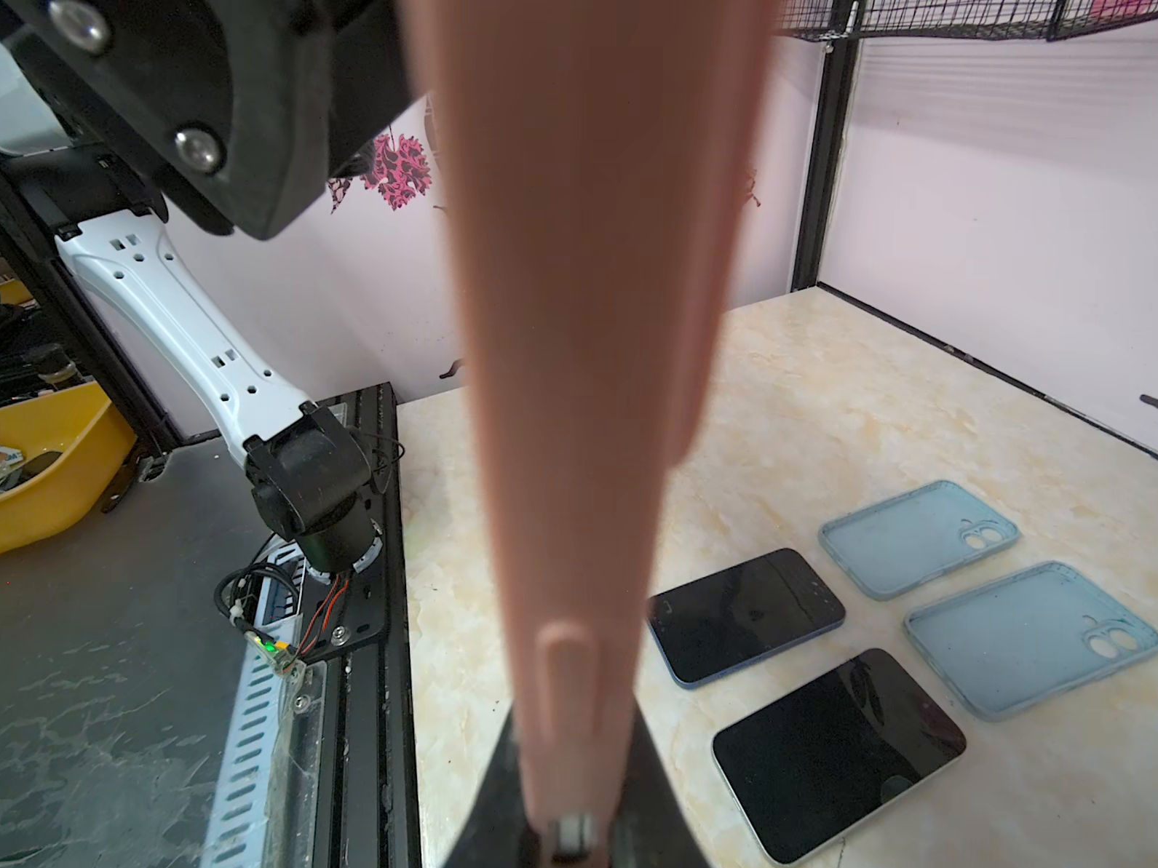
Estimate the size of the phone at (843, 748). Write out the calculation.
Real size ≈ 14.5 cm
Edge pixels: (740, 806), (932, 700)
Size in pixels = sqrt((932 - 740)^2 + (806 - 700)^2) = 219 px
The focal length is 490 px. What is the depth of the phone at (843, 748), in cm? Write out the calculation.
Distance from the camera = focal length * real size / size in pixels = 490 * 14.5 / 219 = 32.4 cm
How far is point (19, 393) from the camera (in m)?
0.852
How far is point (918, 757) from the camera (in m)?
0.300
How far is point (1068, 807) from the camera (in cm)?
28.1
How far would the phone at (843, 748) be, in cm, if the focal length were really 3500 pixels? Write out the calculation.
Distance from the camera = focal length * real size / size in pixels = 3500 * 14.5 / 219 = 231.7 cm
